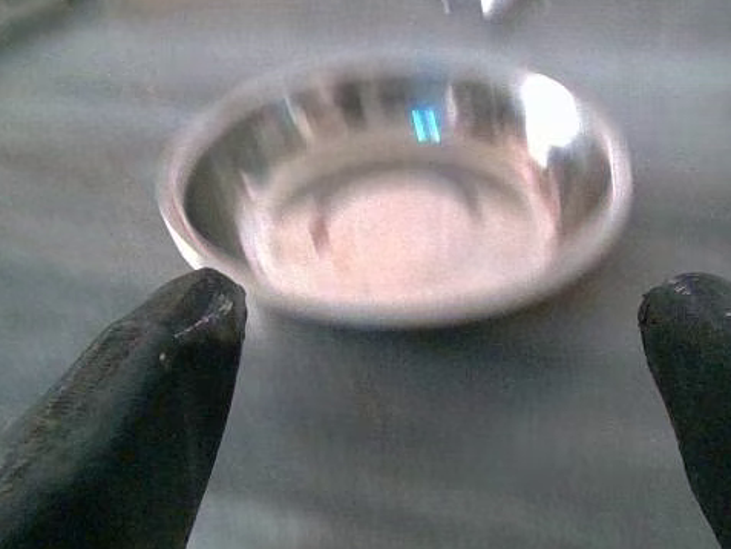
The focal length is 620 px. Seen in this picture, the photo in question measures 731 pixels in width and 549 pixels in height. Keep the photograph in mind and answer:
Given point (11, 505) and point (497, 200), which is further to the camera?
point (497, 200)

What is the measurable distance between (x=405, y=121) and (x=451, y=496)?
152 millimetres

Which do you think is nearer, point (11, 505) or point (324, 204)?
point (11, 505)

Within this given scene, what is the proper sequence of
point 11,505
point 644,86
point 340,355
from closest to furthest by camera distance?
point 11,505 < point 340,355 < point 644,86

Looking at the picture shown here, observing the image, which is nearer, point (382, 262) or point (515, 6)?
point (382, 262)

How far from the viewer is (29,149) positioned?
0.885 ft

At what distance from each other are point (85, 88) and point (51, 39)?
0.274 ft

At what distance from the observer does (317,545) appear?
0.128 m

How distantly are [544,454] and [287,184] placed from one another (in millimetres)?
130

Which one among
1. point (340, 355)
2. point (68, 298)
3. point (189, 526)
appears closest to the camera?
point (189, 526)

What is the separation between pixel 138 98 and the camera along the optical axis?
29.4cm

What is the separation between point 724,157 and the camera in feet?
0.696

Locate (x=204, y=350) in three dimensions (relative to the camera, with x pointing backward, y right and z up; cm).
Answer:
(-8.1, -2.0, -1.0)

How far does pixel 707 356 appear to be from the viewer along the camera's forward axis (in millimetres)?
78

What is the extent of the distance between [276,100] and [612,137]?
0.122m

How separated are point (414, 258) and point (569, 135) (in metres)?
0.075

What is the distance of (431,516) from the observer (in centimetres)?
12.9

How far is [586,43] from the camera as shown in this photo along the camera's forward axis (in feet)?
0.966

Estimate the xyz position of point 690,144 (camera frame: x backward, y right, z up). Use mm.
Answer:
(-218, 119, 48)

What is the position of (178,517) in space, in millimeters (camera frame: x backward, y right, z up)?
(-75, -22, -29)

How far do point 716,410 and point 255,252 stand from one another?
0.146 metres

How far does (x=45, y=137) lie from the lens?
277 millimetres

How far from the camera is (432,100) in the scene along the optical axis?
0.764 feet
